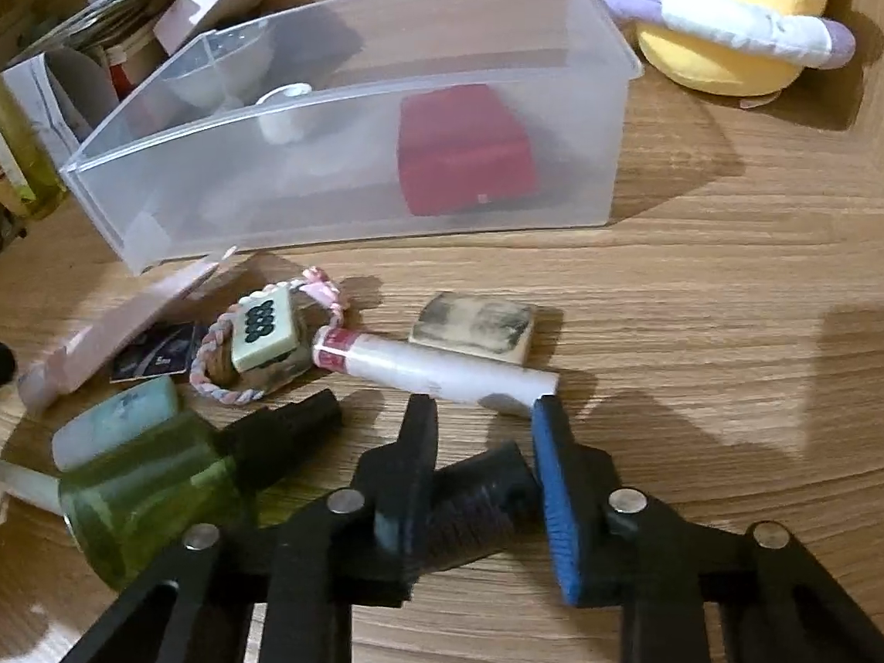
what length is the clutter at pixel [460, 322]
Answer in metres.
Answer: around 0.039m
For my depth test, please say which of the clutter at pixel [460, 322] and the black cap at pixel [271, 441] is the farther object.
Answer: the clutter
